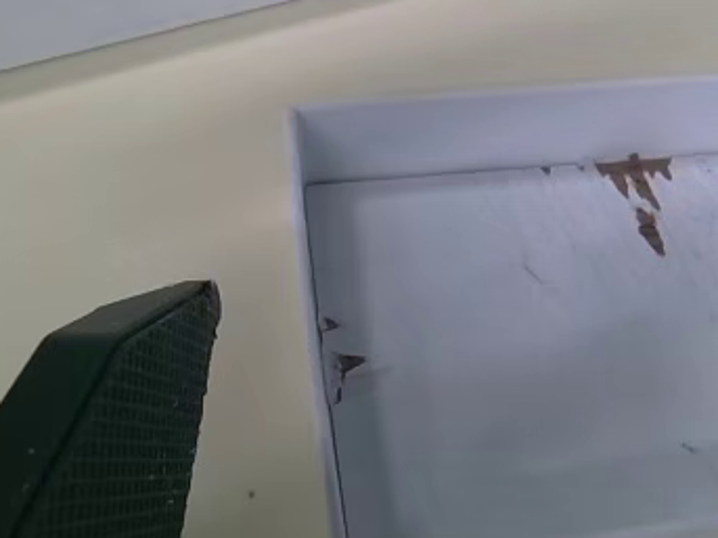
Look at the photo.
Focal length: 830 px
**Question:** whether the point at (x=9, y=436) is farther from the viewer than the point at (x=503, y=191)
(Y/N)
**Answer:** N.

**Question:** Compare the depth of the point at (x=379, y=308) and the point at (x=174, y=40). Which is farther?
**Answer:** point at (x=174, y=40)

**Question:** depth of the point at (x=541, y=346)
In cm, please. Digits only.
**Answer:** 17.5

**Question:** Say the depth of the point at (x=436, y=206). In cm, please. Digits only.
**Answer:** 19.9

